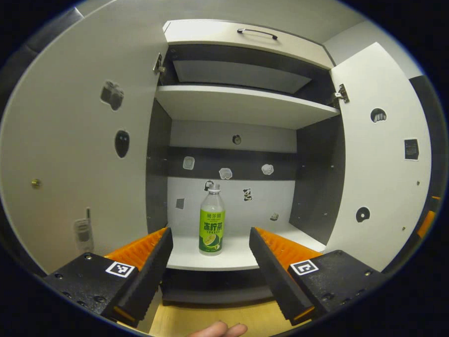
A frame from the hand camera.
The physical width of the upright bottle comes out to 5.7 centimeters.
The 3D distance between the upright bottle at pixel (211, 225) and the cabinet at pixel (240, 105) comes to 33.8 centimeters.
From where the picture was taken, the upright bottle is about 33.6 centimeters away.
